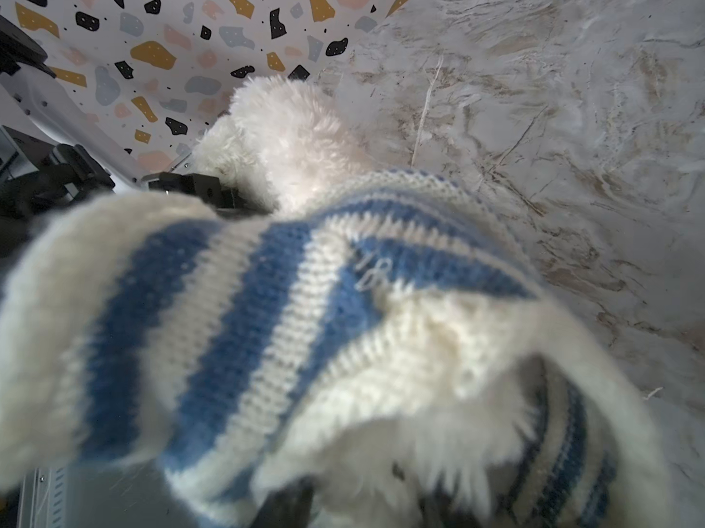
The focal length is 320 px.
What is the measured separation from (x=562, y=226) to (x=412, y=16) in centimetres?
41.6

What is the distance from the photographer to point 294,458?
71mm

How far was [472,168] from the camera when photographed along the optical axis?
1.323 ft

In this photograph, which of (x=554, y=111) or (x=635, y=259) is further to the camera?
(x=554, y=111)

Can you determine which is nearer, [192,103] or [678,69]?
[678,69]

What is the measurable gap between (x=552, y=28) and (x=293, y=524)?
558 millimetres

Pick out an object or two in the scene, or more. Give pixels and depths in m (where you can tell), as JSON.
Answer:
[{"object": "striped shirt", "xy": [259, 316]}, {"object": "teddy bear", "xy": [294, 136], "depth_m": 0.162}, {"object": "counter", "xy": [634, 140], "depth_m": 0.332}]

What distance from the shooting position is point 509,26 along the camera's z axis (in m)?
0.440

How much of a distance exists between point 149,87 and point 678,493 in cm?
83.7

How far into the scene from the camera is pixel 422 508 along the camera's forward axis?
0.070m

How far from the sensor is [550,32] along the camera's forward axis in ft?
1.349

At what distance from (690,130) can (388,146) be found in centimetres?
33.2

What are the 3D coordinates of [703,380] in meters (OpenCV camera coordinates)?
(0.291, 0.090, 0.262)

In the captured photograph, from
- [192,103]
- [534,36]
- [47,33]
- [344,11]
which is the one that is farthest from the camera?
[192,103]

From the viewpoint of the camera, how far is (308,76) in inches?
25.83

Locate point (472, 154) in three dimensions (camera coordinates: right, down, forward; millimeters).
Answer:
(156, -133, 408)

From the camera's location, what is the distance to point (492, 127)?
408mm

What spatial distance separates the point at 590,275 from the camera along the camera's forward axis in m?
0.317
